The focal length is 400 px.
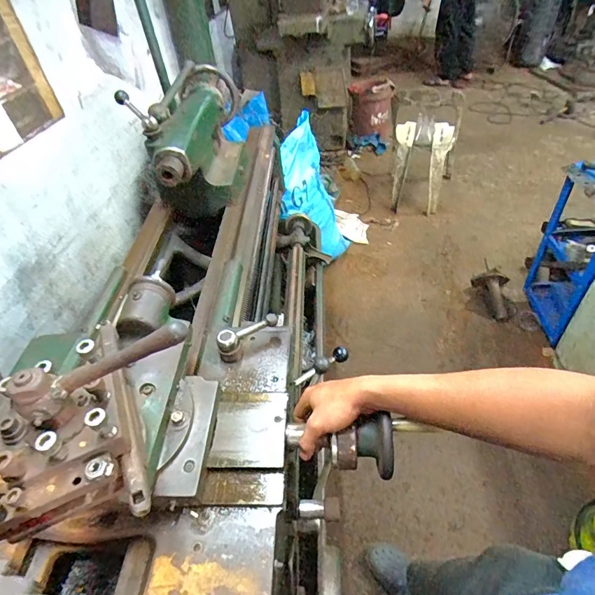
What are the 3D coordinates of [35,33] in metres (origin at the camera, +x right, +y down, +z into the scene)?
(-0.949, -0.956, 1.446)

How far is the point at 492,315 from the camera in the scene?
69.15 inches

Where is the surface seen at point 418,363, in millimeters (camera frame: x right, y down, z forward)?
(515, 282, 1703)

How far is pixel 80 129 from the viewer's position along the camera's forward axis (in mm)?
1684

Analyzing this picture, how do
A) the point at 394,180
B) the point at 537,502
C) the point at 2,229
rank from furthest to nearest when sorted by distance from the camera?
the point at 394,180
the point at 2,229
the point at 537,502

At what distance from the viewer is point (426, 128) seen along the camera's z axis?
2.145 meters

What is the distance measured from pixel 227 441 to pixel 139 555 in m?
0.168

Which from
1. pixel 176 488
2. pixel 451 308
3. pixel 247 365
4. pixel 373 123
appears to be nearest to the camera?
pixel 176 488

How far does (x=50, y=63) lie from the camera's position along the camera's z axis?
1507 millimetres

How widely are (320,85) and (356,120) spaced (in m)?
0.434

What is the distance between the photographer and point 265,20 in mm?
2113

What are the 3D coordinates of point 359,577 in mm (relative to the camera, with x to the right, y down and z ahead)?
(181, 818, 1170)

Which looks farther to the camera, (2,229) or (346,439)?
(2,229)

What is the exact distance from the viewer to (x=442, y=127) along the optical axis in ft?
8.295

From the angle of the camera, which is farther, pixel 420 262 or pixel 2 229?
pixel 420 262

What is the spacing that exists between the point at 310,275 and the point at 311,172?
19.73 inches

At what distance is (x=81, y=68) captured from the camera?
1614mm

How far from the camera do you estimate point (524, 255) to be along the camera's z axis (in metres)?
1.872

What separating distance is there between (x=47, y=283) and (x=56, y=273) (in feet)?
0.194

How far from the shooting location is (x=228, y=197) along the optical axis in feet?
3.365

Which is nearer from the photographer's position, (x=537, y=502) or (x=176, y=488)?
(x=176, y=488)

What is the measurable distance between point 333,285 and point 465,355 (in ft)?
2.210

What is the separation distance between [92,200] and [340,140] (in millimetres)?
1579
